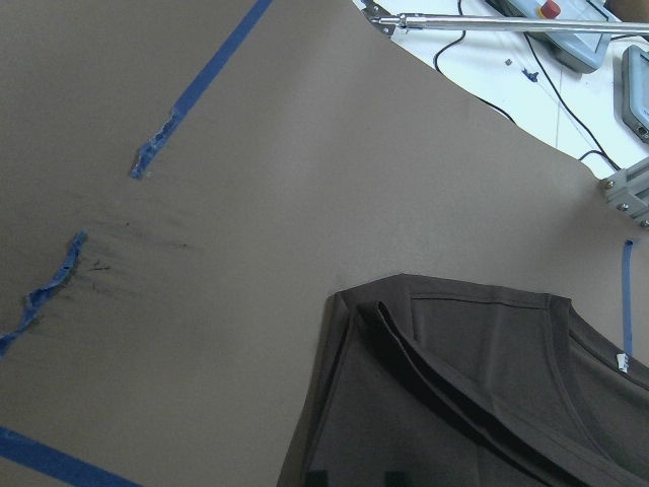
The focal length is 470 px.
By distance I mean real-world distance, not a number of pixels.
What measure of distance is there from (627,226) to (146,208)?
0.446m

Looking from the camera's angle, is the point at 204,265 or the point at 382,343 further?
the point at 382,343

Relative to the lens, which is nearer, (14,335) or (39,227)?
(14,335)

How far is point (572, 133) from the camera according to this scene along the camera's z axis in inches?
27.54

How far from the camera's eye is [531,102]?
0.688 metres

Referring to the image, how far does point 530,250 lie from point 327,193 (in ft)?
0.610

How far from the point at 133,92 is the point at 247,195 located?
0.317 ft

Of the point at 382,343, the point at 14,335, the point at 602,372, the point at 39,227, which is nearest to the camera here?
the point at 14,335

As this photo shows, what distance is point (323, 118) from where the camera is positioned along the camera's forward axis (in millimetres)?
358

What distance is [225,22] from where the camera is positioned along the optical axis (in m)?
0.356

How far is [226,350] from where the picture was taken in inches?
10.07

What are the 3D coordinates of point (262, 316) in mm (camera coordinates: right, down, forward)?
(-36, 40, 272)

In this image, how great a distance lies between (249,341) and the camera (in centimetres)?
26.3

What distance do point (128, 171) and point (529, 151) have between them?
1.185ft

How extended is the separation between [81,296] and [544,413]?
303mm

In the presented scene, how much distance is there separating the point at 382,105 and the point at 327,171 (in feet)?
0.317

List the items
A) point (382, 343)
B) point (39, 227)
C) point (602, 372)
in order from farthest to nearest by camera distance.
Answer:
1. point (602, 372)
2. point (382, 343)
3. point (39, 227)

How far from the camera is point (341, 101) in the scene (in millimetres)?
372

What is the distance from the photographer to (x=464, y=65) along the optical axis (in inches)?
25.91

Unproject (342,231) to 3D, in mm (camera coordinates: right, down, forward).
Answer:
(12, -10, 321)

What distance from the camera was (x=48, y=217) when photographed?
0.246 meters

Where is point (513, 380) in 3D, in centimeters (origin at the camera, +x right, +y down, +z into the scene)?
(13.1, 9.4, 32.8)

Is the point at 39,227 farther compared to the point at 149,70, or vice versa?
the point at 149,70
